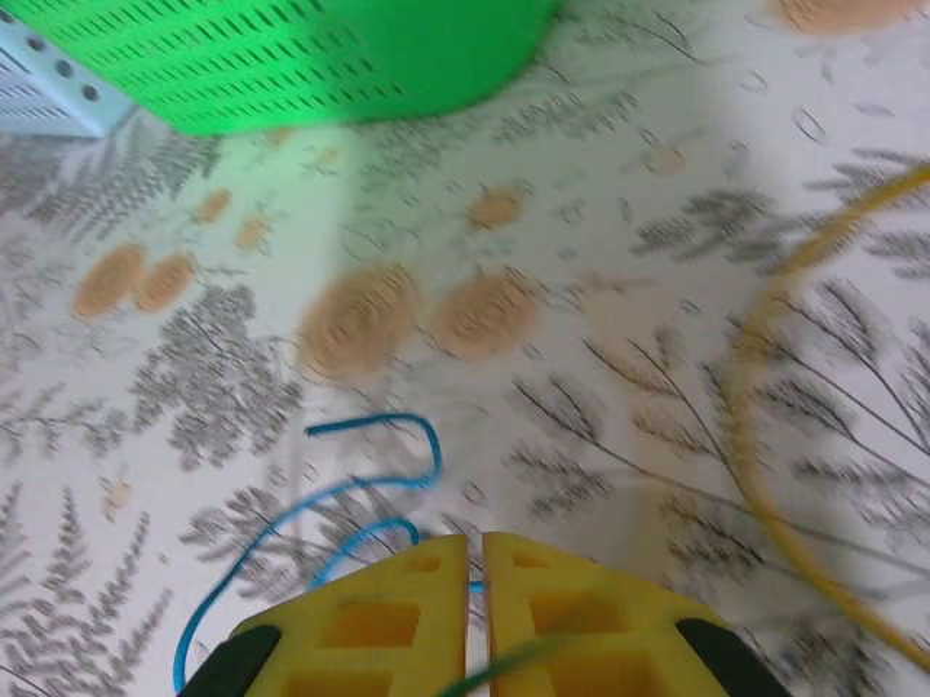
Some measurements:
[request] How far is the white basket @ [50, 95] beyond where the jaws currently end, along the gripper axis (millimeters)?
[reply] Approximately 264mm.
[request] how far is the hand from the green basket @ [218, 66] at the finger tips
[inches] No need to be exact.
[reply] About 8in.
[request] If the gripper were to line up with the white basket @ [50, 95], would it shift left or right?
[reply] Left, that's it.
